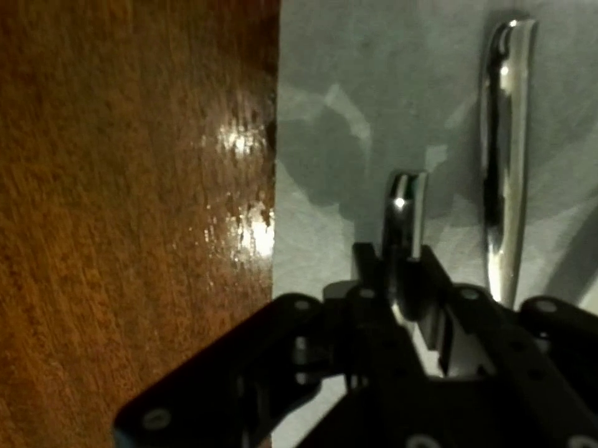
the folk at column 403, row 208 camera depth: 0.156 m
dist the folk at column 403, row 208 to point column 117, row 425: 0.109 m
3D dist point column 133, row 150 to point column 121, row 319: 0.078 m
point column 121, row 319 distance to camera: 0.201 m
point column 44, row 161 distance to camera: 0.171 m
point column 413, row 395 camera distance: 0.080 m
